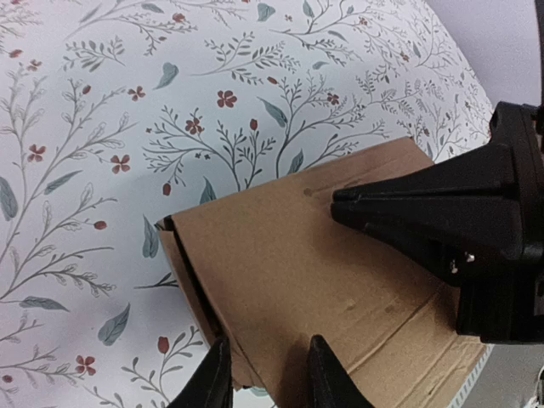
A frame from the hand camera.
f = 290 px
How far from the camera would you say the cardboard seen at column 273, row 275 is, in centimeters?
=> 11.2 centimeters
Is the robot's tool lined up with the cardboard seen at column 273, row 275, allowing 3 centimeters of error? Write 1 for yes and 0 for no.
=> 1
